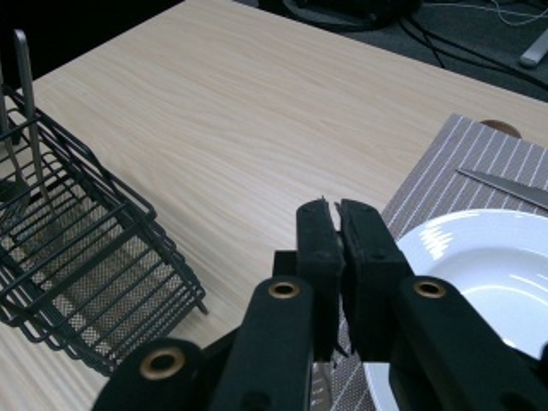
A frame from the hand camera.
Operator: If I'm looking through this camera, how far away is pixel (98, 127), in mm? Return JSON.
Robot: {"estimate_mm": 457}
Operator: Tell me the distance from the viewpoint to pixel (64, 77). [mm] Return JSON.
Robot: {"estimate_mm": 532}
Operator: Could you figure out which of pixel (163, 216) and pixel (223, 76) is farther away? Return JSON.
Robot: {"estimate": "pixel (223, 76)"}
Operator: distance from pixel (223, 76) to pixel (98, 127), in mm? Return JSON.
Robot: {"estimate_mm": 167}
